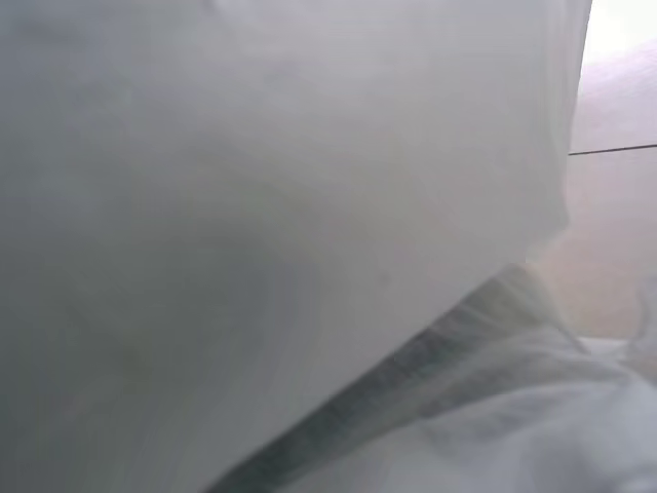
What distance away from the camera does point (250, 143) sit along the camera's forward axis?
0.352ft

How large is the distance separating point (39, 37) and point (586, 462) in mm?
164

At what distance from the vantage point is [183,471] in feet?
0.38

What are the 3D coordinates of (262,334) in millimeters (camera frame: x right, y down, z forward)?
(-18, 28, 125)

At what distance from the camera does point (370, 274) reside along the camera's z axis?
0.16m

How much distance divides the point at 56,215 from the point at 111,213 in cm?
1.2

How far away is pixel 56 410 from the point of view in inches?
3.28

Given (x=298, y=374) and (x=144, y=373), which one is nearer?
(x=144, y=373)

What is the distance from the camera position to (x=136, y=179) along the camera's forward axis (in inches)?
4.11

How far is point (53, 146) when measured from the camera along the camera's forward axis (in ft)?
0.43

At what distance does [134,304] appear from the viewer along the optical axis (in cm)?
8.8

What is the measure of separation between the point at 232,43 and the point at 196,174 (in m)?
0.03

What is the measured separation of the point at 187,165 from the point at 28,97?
6.9 cm

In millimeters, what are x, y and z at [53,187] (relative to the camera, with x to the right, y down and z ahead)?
(-90, -19, 134)

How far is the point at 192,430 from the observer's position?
0.12 metres

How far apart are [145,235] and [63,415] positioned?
0.140 ft

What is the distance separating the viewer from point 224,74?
10.4 cm

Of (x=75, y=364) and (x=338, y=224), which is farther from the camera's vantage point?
(x=338, y=224)

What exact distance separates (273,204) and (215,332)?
0.06 metres

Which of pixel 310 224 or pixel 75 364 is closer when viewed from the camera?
pixel 75 364

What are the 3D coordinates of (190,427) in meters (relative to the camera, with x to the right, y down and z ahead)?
(-0.038, 0.053, 0.115)
